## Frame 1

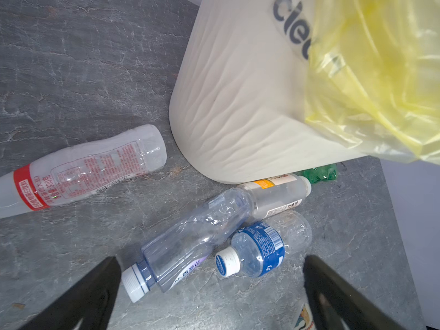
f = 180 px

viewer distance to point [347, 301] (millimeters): 68
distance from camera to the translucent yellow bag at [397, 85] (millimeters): 88
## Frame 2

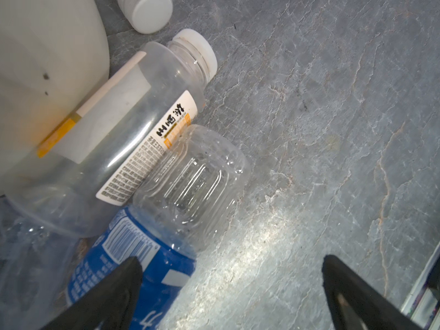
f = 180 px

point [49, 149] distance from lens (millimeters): 106
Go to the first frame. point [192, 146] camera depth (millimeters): 257
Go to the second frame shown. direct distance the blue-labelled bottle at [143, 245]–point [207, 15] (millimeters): 212
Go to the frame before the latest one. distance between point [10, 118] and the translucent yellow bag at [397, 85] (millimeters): 346
